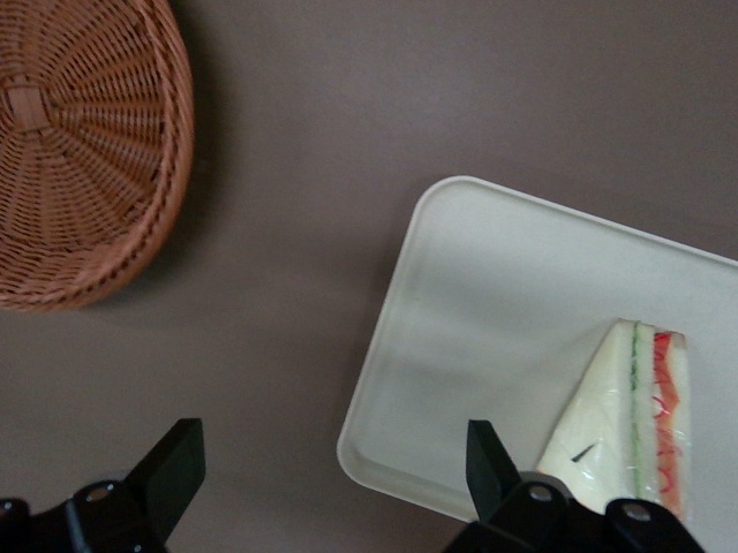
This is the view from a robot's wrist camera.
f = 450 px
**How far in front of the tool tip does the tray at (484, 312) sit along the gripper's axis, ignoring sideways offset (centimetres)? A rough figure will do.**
18 centimetres

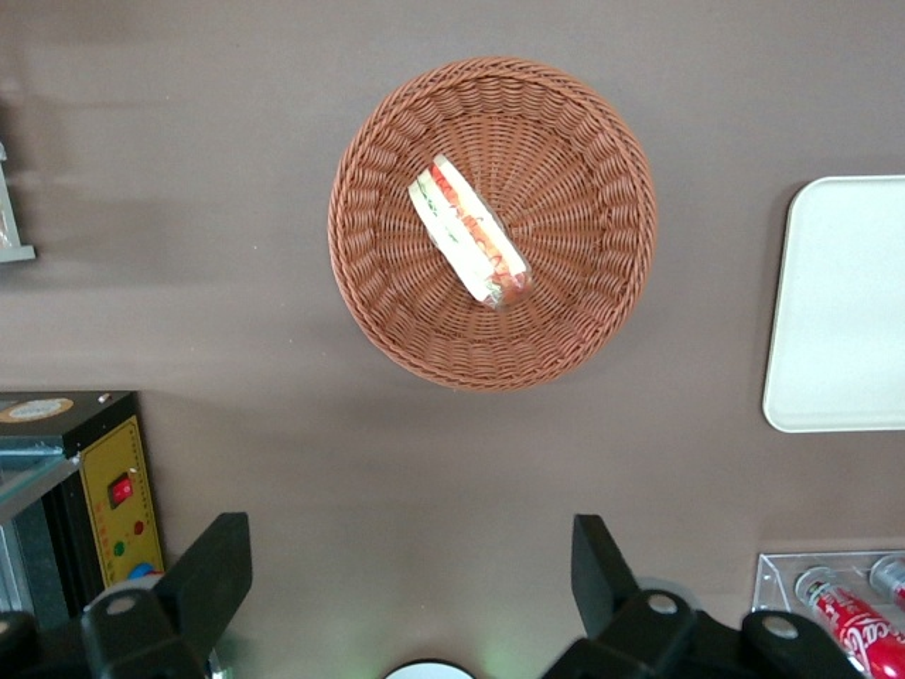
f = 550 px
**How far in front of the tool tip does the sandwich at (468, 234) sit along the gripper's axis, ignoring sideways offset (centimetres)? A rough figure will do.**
30 centimetres

